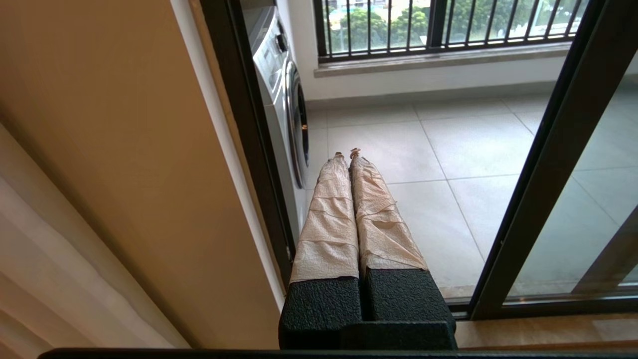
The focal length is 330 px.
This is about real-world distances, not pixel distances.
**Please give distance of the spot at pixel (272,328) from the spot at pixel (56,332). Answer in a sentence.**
It's about 417 mm.

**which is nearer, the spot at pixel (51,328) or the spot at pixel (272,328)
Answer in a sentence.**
The closer one is the spot at pixel (51,328).

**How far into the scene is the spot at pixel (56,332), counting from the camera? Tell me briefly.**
About 333 mm.

